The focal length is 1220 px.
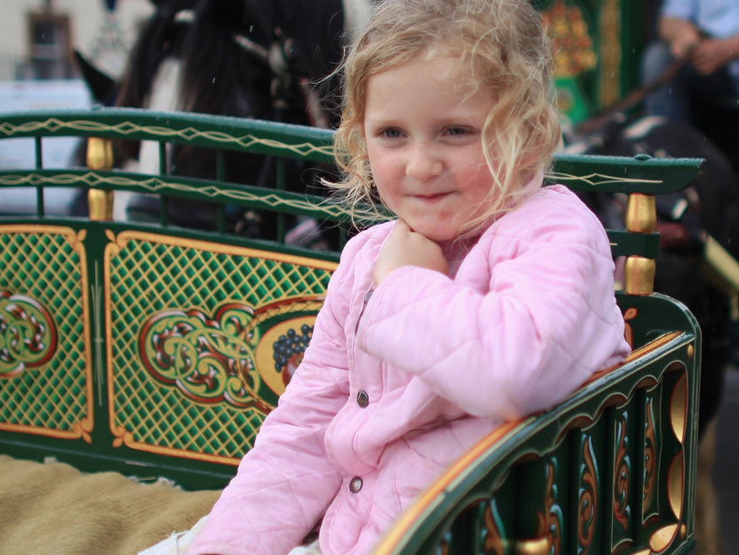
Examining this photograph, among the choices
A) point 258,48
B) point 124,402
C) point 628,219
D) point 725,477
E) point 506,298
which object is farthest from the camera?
point 725,477

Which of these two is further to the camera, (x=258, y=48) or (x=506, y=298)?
(x=258, y=48)

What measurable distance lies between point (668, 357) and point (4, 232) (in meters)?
1.97

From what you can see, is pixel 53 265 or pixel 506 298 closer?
pixel 506 298

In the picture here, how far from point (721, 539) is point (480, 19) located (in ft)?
13.4

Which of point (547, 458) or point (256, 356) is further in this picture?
point (256, 356)

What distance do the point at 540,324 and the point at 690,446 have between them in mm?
830

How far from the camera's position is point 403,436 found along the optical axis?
6.41 feet

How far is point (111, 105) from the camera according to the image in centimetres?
446

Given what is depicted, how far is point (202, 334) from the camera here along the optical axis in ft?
10.3

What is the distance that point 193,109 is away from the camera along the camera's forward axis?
387 centimetres

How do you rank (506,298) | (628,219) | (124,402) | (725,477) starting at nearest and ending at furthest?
(506,298), (628,219), (124,402), (725,477)

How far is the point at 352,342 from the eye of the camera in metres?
2.10

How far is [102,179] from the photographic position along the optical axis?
326 cm

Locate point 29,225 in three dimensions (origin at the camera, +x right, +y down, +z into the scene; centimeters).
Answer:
(-92, -14, 336)

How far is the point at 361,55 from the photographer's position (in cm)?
191

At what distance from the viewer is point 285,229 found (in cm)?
351

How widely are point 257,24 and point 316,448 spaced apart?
2.35m

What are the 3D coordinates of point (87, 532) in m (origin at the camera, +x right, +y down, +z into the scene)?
(-0.60, 0.55, 2.63)

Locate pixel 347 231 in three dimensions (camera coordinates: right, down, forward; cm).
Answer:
(-6, -12, 329)

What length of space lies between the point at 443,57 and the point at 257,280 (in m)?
1.33

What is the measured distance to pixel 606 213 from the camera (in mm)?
4256

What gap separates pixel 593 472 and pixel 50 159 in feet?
41.6
